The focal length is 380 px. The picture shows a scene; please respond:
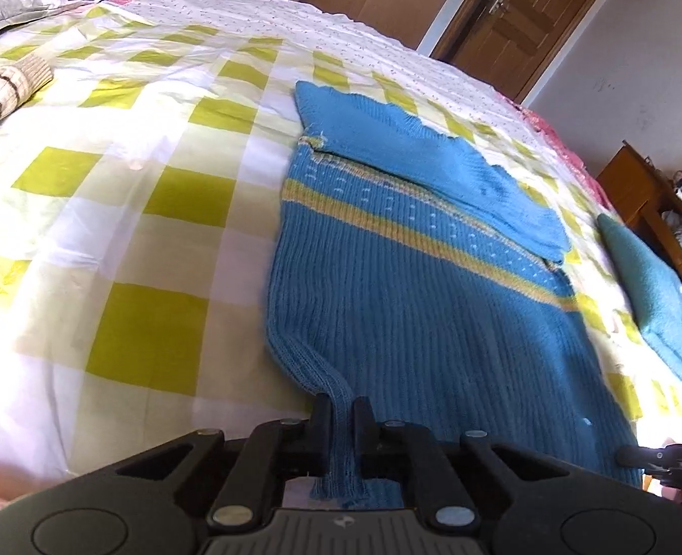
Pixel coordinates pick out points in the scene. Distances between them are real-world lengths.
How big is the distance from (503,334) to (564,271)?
0.749 feet

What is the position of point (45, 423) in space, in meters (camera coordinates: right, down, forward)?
(-0.128, 0.059, 0.116)

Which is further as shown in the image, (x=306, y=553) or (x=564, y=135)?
(x=564, y=135)

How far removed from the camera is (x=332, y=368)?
0.183 m

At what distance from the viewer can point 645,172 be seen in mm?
1235

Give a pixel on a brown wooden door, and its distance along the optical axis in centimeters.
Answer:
(517,19), 211.0 centimeters

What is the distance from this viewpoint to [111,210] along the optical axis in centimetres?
20.3

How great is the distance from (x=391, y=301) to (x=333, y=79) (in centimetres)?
39.3

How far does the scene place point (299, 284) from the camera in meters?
0.215

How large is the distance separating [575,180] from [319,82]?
78.7cm

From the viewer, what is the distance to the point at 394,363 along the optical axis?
7.85 inches

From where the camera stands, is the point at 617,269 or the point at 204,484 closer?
the point at 204,484

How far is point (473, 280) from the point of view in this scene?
28.4 cm

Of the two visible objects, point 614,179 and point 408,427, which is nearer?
point 408,427

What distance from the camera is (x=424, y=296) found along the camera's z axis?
0.245 m

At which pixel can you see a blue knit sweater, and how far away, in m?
[416,309], 0.235 m

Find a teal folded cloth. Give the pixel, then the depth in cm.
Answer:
(653, 288), 43.6 cm

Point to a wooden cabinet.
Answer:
(665,228)

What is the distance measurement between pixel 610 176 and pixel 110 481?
1999 millimetres

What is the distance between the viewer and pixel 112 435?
0.426 feet

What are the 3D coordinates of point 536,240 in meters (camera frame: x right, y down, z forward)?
(0.218, -0.046, 0.382)
